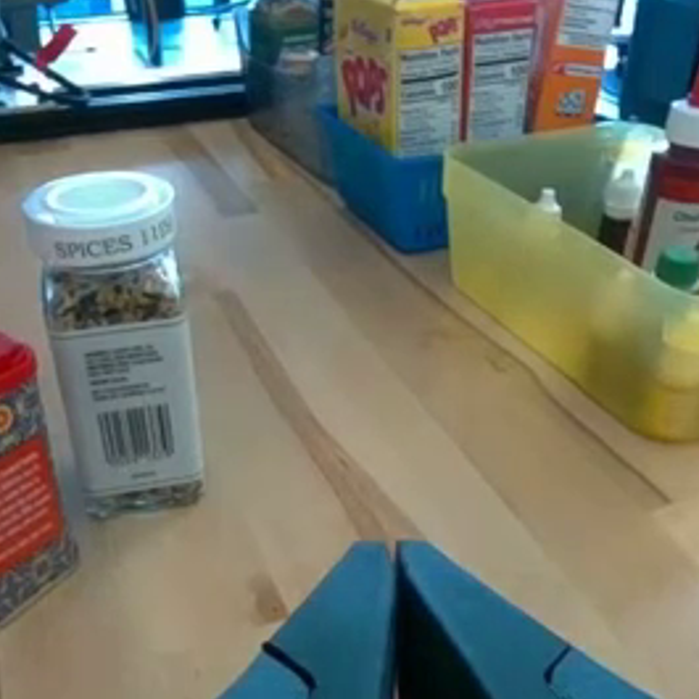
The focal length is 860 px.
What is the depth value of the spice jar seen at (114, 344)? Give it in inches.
10.3 in.

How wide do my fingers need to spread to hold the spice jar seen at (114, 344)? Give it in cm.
4.1 cm.

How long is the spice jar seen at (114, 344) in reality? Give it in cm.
11.1 cm.

